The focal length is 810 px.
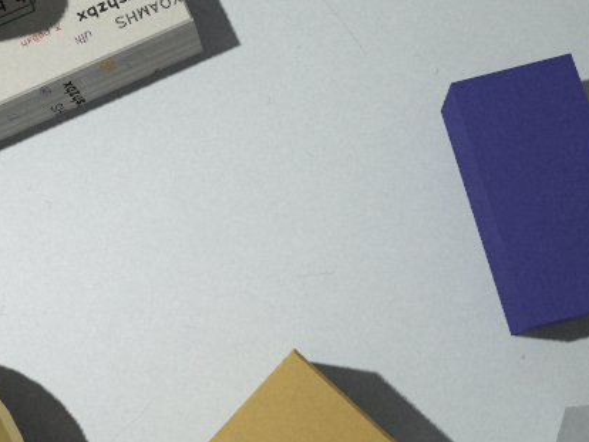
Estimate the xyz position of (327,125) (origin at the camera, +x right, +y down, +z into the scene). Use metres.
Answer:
(0.011, -0.032, 0.274)

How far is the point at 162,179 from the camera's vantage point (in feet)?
0.889

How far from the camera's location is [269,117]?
27.5cm

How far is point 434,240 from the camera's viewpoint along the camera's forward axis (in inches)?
10.34

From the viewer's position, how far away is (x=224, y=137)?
0.274m

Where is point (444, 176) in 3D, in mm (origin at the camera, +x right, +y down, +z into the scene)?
(49, -15, 268)

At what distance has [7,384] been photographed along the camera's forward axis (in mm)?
255

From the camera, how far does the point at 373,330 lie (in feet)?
0.839

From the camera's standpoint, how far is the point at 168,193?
0.270m

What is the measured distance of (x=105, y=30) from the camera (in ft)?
0.851
